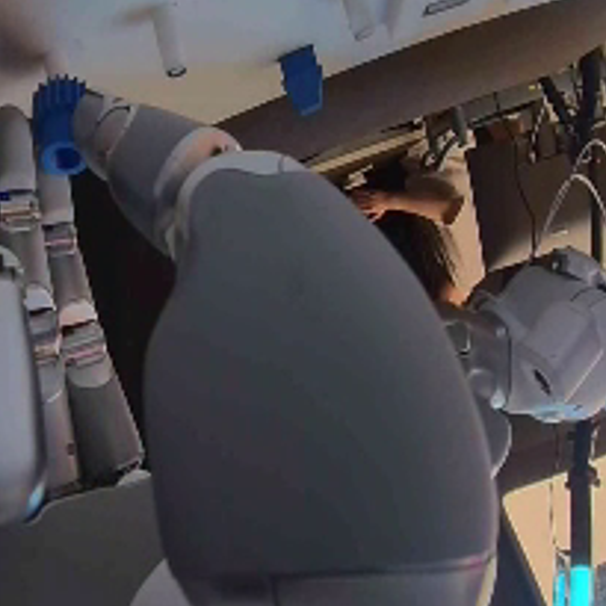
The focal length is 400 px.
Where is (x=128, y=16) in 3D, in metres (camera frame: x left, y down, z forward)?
(0.052, -0.076, 0.108)

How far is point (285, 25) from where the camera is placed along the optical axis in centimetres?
16.0

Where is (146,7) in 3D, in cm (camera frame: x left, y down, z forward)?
(4.6, -7.7, 10.8)

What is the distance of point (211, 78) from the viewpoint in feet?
0.61

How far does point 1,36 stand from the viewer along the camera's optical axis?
83mm

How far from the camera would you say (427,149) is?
1464 mm

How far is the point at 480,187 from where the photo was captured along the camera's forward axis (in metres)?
1.32

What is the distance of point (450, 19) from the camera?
0.20 m

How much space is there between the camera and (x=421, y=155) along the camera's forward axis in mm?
1522

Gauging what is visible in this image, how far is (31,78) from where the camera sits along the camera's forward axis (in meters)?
0.11

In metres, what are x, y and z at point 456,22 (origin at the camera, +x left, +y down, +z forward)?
(-0.098, -0.122, 0.209)

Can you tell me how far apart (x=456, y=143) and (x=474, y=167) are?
0.14 m

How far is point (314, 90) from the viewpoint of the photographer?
197mm
